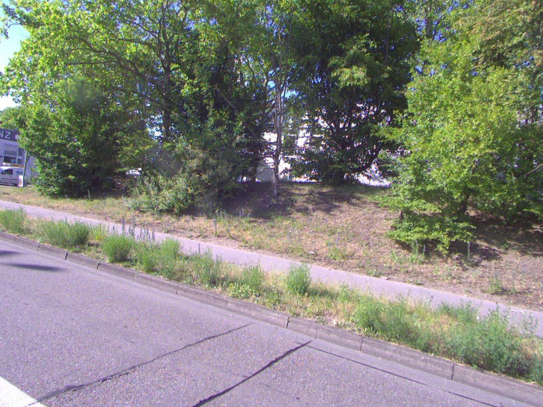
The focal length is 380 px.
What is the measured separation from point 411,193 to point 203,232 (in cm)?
608

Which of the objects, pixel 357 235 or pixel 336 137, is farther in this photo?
pixel 336 137

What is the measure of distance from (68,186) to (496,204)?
16.3 m

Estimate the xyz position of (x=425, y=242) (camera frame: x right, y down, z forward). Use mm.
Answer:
(4059, 1005, 10411)

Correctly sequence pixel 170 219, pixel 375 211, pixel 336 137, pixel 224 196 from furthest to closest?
pixel 336 137 → pixel 224 196 → pixel 170 219 → pixel 375 211

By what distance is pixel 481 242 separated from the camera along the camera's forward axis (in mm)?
10285

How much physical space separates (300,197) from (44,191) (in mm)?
11488

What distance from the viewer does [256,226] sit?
12242 mm

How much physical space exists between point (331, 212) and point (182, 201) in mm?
5271

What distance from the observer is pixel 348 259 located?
32.2ft

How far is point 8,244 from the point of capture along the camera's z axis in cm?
850

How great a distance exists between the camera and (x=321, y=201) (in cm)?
1383

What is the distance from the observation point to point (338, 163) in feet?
52.9

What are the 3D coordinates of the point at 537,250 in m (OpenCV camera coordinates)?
(6.43, 1.11, 9.69)

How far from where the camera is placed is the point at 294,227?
12067mm

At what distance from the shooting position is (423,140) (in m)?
10.4

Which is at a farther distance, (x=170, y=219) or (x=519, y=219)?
(x=170, y=219)

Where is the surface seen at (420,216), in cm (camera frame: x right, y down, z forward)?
(404, 34, 1071)

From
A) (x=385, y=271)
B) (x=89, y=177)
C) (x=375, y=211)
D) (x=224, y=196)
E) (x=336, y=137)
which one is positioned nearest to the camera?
(x=385, y=271)

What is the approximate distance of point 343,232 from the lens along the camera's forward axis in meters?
11.6

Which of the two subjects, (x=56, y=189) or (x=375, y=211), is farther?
(x=56, y=189)

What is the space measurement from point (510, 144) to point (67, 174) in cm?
1845

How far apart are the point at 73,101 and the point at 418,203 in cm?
1583
